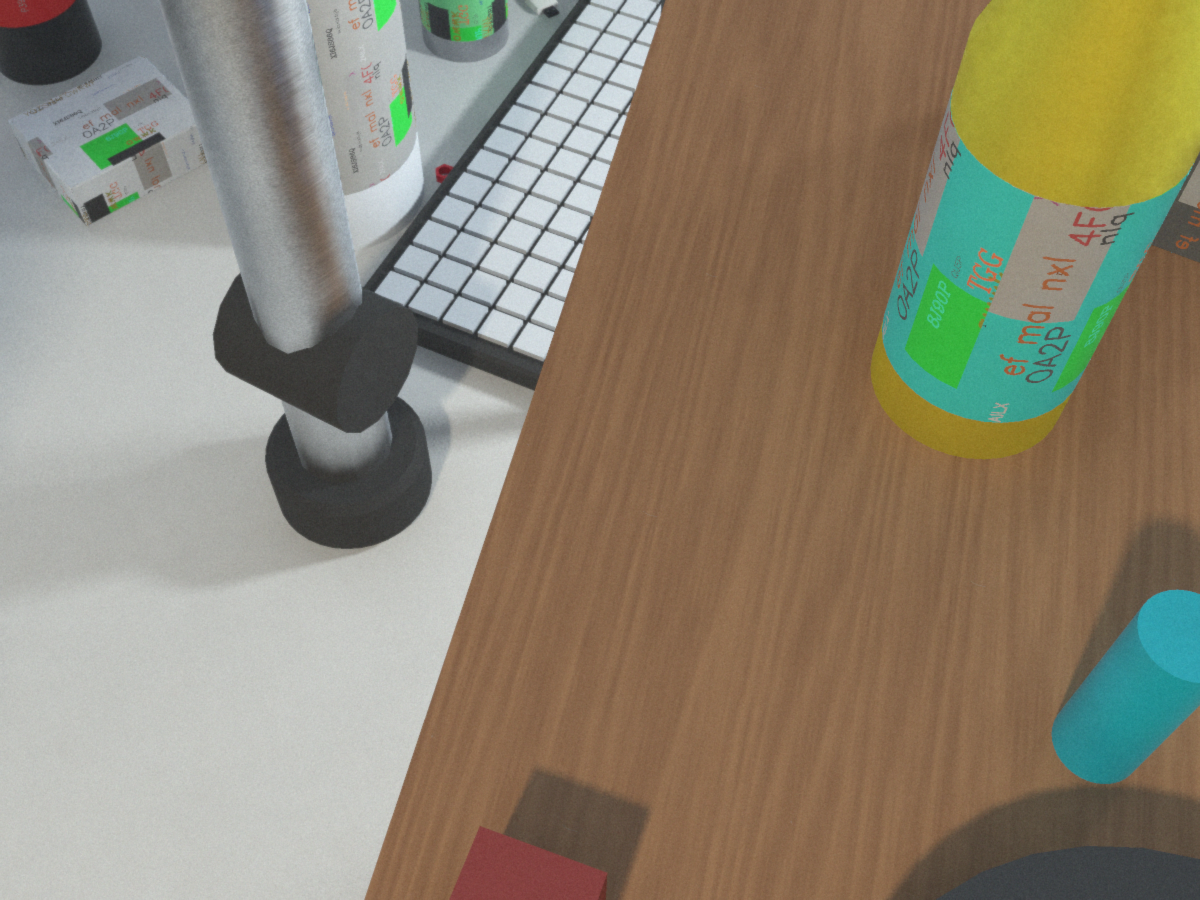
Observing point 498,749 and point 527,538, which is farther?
point 527,538

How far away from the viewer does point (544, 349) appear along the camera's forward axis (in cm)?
62.1

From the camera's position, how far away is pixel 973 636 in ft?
0.919

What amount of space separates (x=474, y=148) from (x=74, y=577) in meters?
0.300

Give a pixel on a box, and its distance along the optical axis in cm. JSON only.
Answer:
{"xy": [111, 139], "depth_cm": 68.1}

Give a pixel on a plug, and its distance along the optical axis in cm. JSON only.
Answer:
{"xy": [544, 7], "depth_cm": 78.0}

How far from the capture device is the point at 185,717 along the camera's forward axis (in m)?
0.534

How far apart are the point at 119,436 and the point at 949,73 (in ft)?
1.349

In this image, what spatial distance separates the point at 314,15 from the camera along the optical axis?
556 mm

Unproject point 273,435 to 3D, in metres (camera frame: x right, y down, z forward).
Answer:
(-0.142, -0.006, 0.571)

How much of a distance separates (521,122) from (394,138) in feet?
0.309

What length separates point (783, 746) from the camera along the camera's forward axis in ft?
0.872

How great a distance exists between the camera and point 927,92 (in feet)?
1.233

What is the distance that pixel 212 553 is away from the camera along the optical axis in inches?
22.69

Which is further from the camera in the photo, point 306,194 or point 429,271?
point 429,271

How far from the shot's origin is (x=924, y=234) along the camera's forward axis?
27.0 centimetres

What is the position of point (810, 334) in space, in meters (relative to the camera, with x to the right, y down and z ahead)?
(0.052, -0.029, 0.326)

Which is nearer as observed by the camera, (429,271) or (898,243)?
(898,243)

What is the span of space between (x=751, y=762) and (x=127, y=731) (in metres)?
0.350
